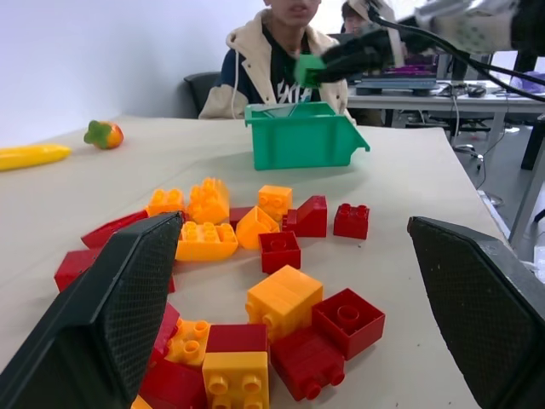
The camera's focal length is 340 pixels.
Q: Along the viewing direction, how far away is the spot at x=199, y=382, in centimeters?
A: It's about 16.5 cm away.
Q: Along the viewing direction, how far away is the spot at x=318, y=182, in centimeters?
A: It's about 45.8 cm away.
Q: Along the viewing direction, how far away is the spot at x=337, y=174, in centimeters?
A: It's about 48.7 cm away.
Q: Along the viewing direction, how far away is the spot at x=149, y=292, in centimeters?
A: It's about 7.5 cm away.
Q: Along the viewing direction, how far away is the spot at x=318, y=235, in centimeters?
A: It's about 32.7 cm away.
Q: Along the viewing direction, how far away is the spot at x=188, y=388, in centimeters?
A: It's about 16.1 cm away.
